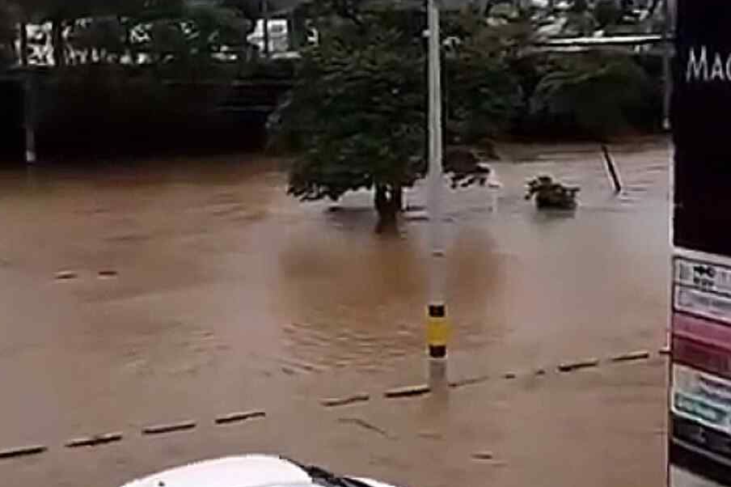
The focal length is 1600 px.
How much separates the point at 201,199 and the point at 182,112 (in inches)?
620

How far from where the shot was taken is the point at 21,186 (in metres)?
48.3

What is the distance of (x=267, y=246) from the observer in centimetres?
3365

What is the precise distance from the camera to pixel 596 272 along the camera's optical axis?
2957 cm

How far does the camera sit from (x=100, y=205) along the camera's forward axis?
41938 millimetres

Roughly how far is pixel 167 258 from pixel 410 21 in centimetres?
1081

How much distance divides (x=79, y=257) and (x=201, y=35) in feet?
93.1

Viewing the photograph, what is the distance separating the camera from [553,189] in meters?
41.2

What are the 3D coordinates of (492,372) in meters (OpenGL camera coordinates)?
(1.63, -1.66, -20.57)

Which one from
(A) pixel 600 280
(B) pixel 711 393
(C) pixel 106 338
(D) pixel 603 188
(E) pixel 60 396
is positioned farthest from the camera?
(D) pixel 603 188

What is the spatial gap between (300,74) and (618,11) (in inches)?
1044

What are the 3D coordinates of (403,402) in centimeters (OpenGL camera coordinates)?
(45, -186, -1874)

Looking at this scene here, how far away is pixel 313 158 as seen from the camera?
3795cm

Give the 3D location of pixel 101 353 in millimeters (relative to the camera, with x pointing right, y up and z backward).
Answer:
(-3637, -1509, -22103)

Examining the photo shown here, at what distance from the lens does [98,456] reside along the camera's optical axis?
1641 cm

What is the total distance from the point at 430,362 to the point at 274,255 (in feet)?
40.8

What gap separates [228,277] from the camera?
29361 millimetres

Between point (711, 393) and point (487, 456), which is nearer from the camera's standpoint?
point (711, 393)

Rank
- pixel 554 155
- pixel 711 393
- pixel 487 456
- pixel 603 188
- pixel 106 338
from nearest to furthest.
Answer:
pixel 711 393, pixel 487 456, pixel 106 338, pixel 603 188, pixel 554 155

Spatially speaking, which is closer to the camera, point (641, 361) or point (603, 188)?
point (641, 361)

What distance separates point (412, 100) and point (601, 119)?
21.9 meters

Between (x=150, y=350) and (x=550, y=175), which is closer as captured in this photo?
(x=150, y=350)

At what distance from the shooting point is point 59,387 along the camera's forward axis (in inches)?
787
